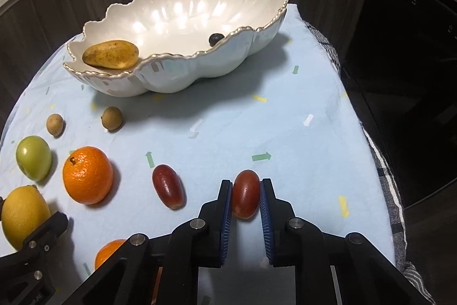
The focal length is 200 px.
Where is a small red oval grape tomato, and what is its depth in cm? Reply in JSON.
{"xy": [246, 198], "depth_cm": 10.8}
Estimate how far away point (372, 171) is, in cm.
13.4
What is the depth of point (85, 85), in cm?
20.7
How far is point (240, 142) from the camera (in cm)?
15.7
